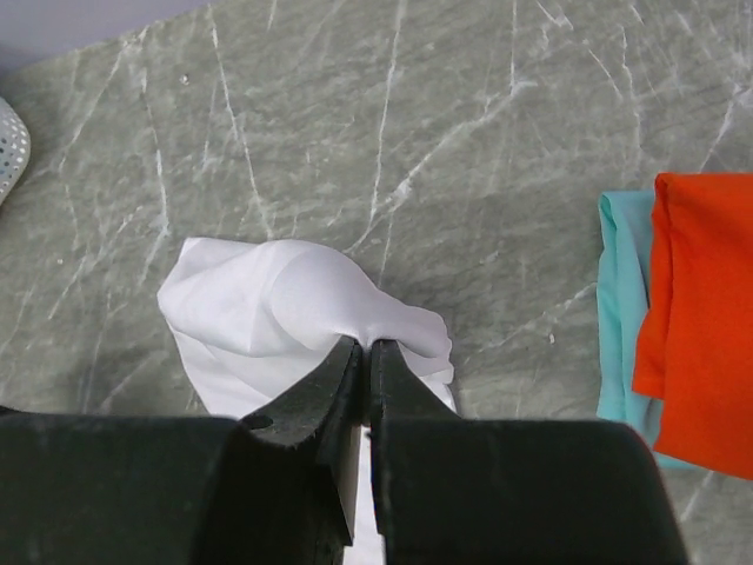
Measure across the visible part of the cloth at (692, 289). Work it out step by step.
Real size ≈ 19.7 cm
Opposite edges: (692, 174), (692, 460)
Size in pixels = 460 − 174 = 286 px
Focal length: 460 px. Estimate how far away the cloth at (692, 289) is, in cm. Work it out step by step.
Distance = focal length × real size ÷ size in pixels = 460 × 19.7 ÷ 286 = 31.7 cm
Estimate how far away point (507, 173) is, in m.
0.406
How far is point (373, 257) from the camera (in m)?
0.428
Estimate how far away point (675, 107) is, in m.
0.378
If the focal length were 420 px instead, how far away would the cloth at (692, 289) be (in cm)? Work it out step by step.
Distance = focal length × real size ÷ size in pixels = 420 × 19.7 ÷ 286 = 28.9 cm
